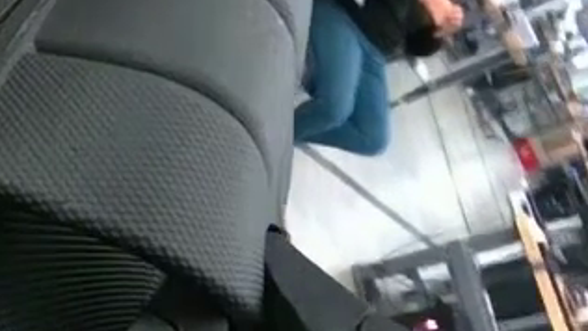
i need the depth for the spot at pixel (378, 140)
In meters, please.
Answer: 2.58 m
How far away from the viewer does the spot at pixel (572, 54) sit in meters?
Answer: 5.44 m
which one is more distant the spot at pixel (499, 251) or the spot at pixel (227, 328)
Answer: the spot at pixel (499, 251)
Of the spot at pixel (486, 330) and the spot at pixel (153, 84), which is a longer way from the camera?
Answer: the spot at pixel (486, 330)
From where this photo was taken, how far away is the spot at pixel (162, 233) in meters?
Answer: 0.08 m
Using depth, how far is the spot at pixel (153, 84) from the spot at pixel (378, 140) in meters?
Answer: 2.51 m
